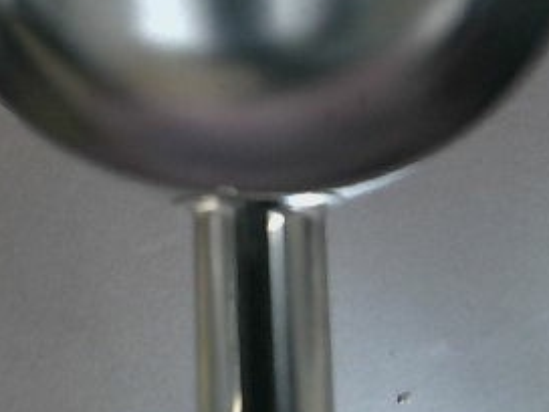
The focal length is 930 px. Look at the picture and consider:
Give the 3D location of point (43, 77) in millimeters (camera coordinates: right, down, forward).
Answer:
(-33, -18, 129)

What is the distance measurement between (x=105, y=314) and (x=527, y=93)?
0.579 feet

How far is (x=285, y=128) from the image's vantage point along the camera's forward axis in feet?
0.418

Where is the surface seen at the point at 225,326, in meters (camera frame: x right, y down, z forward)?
(-0.006, 0.013, 0.107)

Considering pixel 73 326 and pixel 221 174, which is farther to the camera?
pixel 73 326

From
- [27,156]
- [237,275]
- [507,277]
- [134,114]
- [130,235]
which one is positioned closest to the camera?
[237,275]

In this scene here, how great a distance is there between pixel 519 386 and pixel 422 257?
0.106 m

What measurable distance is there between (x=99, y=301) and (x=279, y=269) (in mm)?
262

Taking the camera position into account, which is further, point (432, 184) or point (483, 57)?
point (432, 184)

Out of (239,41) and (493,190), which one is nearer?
(239,41)

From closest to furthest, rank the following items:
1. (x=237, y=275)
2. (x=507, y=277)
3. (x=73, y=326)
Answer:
1. (x=237, y=275)
2. (x=73, y=326)
3. (x=507, y=277)

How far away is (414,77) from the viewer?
0.436ft

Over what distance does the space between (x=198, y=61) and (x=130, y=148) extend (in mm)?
15

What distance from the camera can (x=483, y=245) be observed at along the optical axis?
383 mm

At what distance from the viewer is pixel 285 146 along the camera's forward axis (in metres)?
0.128

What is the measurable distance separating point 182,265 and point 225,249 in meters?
0.249

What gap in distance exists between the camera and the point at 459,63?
136 mm

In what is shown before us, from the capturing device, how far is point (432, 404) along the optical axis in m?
0.445

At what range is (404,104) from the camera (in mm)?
133

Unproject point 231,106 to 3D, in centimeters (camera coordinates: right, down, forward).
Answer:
(-0.6, -1.4, 12.7)

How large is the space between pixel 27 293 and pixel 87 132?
9.20 inches

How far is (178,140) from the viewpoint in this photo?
0.127 m

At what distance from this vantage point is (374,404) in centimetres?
43.6
